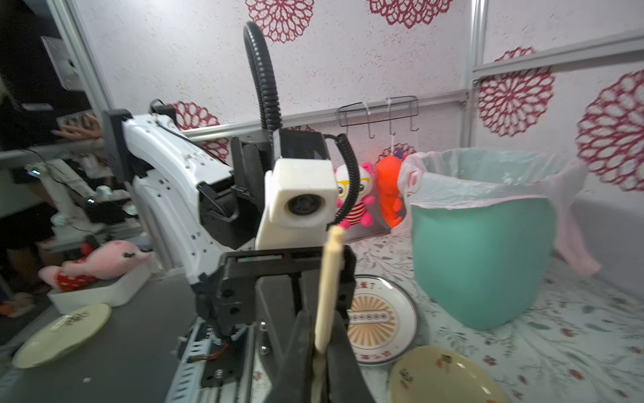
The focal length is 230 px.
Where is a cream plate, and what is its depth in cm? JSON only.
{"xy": [432, 374], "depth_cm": 34.8}
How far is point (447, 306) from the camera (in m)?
0.437
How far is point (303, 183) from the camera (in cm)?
11.3
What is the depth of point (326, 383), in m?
0.067
